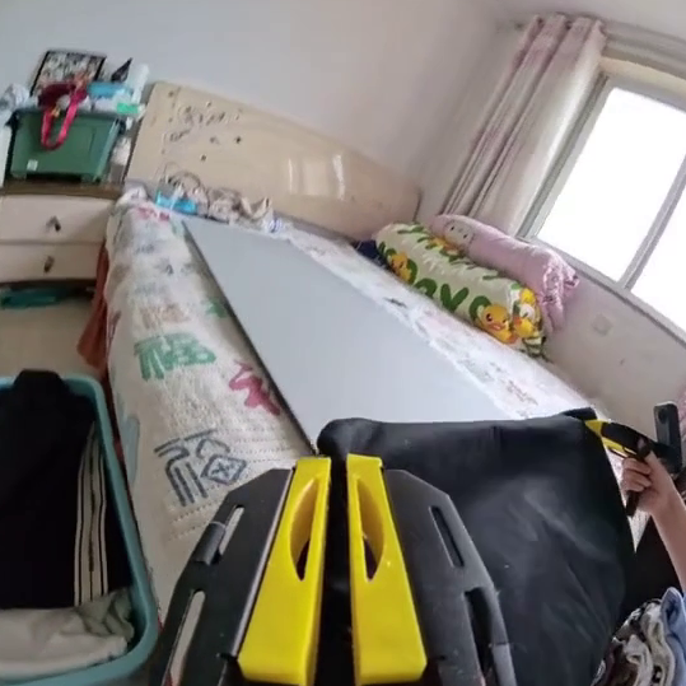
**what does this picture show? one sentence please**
a gripper with yellow and black jaws is holding a black piece of fabric over a bed with a flat grey board on it, with a bin of clothes on the left and a window on the right.

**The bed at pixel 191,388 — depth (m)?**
0.42 m

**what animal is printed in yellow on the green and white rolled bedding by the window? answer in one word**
duck

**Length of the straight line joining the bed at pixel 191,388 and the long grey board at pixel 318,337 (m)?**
0.32 m

